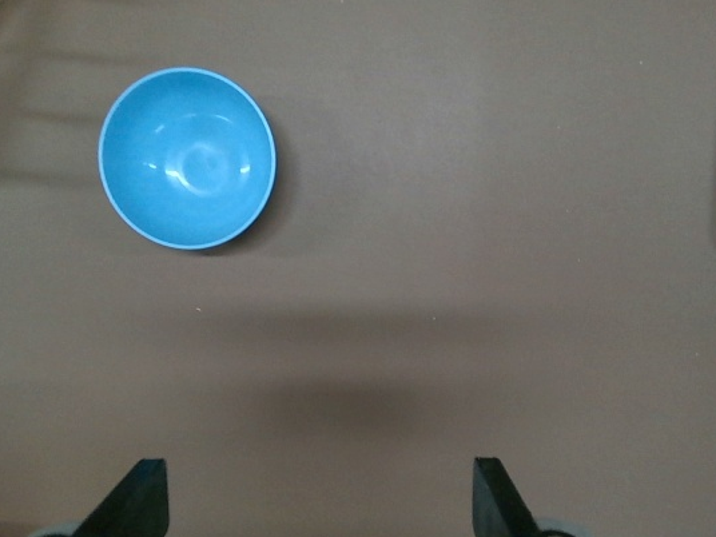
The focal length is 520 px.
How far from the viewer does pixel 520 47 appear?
430 mm

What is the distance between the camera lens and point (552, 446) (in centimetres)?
46.4

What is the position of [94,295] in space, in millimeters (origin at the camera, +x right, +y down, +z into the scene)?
(-234, 24, 454)

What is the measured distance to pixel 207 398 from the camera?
463mm

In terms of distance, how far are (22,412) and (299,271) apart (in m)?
0.29

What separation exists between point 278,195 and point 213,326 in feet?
0.42

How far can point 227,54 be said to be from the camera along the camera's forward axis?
1.418 ft

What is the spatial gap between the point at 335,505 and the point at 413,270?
22.8 cm

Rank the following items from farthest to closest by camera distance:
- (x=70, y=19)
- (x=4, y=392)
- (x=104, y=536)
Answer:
(x=4, y=392), (x=70, y=19), (x=104, y=536)

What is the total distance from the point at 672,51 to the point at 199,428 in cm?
52.0

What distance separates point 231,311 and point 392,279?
0.471ft

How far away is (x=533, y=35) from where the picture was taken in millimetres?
429

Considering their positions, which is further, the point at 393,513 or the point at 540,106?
the point at 393,513

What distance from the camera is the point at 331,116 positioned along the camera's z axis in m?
0.44

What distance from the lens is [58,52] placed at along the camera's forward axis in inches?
17.07

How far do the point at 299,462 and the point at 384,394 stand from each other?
100 mm

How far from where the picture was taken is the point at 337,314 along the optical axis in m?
0.45

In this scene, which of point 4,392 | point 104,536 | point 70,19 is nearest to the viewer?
point 104,536

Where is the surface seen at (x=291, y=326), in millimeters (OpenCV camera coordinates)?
(-58, 51, 455)

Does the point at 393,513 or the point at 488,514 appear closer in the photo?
the point at 488,514

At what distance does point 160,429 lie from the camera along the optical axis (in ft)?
1.53

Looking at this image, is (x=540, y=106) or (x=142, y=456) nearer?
(x=540, y=106)

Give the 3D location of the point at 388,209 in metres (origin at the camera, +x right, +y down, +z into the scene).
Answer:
(0.026, -0.051, 0.444)
